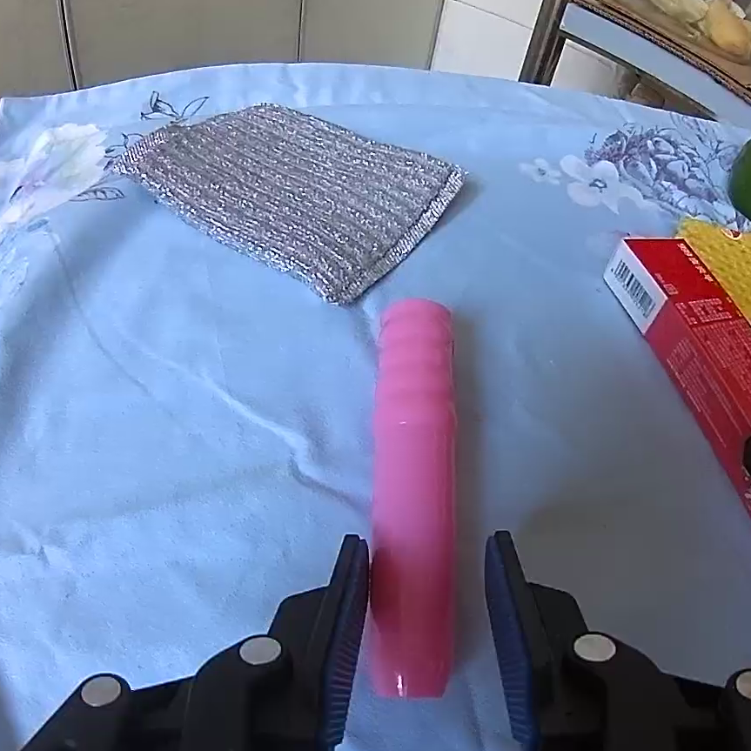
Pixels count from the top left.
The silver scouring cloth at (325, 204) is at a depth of 197mm.
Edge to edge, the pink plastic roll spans 21mm.
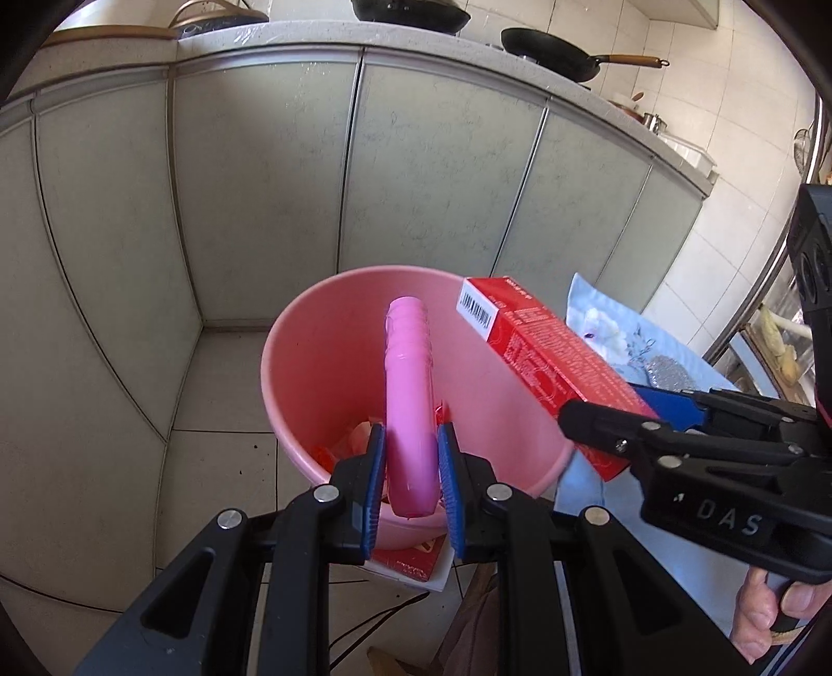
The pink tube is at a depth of 144mm.
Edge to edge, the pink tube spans 20mm.
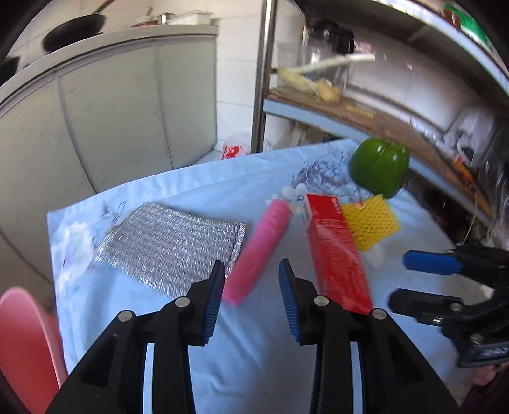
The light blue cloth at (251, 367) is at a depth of 112mm.
